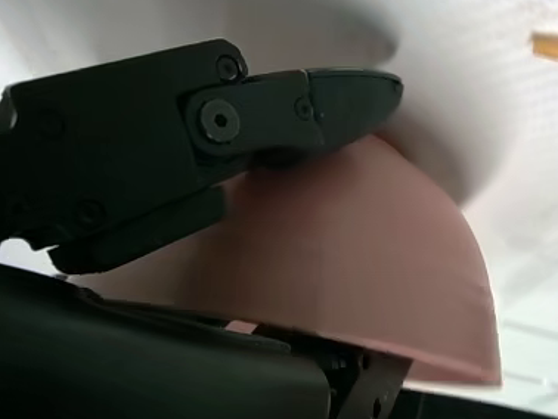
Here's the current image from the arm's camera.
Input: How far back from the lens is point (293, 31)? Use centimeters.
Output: 14.8 centimeters
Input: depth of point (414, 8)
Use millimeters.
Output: 130 millimeters
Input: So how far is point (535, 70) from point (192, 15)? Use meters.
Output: 0.087 meters
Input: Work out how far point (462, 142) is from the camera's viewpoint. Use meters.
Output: 0.168 meters
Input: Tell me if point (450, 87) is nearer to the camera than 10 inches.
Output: yes
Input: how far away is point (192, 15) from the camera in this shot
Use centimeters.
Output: 15.4 centimeters
